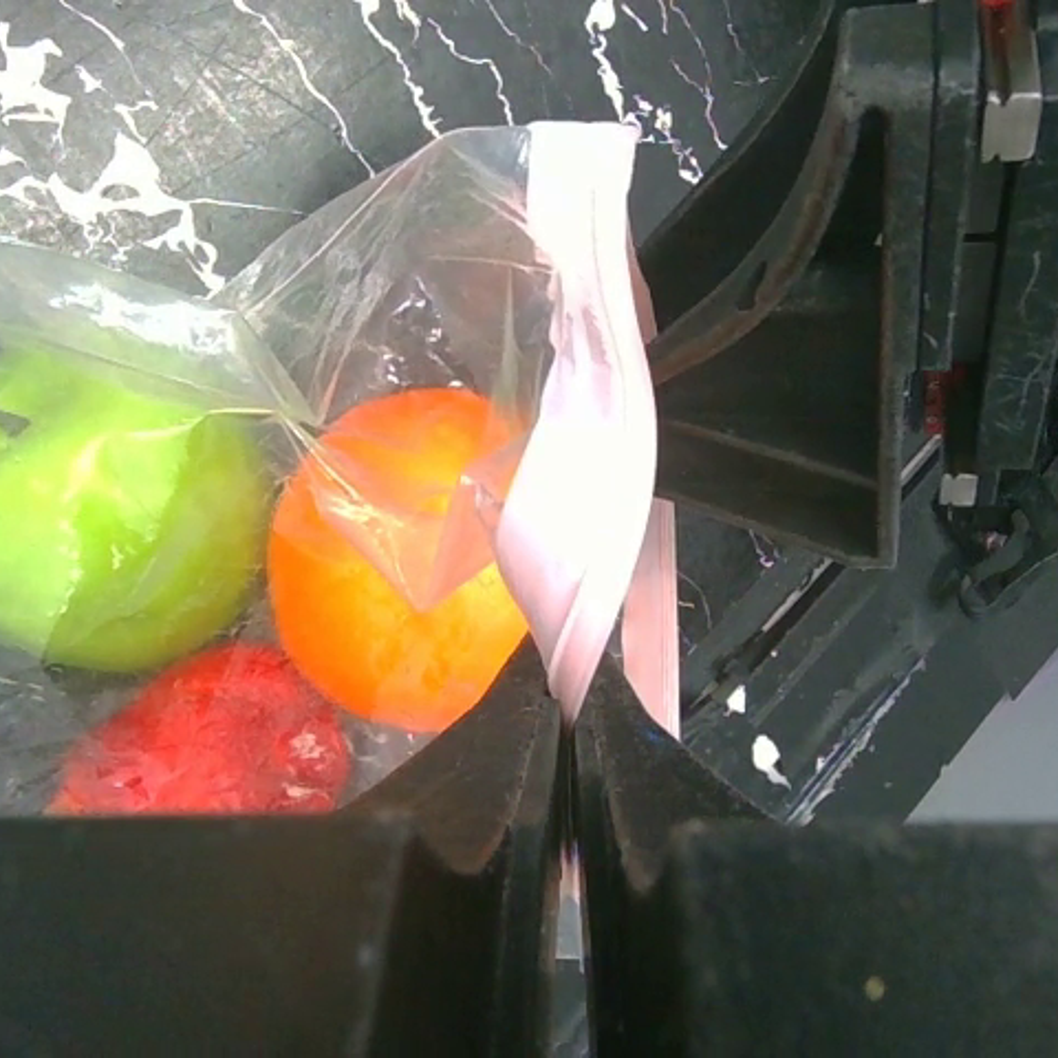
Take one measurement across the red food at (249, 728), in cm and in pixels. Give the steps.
Physical size ≈ 5.9 cm
Opposite edges: (98, 728), (340, 728)
Apparent size = 340 − 98 = 242 px
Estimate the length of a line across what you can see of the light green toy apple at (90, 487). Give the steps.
Physical size ≈ 5.9 cm
Opposite edges: (32, 648), (127, 389)
Apparent size = √((127 − 32)² + (648 − 389)²) = 276 px
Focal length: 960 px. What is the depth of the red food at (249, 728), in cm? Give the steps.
Distance from the camera = focal length × physical size ÷ apparent size = 960 × 5.9 ÷ 242 = 23.4 cm
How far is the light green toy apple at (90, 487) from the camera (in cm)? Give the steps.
Distance from the camera = focal length × physical size ÷ apparent size = 960 × 5.9 ÷ 276 = 20.5 cm
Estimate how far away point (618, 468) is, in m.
0.12
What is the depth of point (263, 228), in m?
0.28
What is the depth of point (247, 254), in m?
0.28
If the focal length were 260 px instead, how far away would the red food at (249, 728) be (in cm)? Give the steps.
Distance from the camera = focal length × physical size ÷ apparent size = 260 × 5.9 ÷ 242 = 6.3 cm
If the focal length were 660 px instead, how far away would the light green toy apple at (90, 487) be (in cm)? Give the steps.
Distance from the camera = focal length × physical size ÷ apparent size = 660 × 5.9 ÷ 276 = 14.1 cm
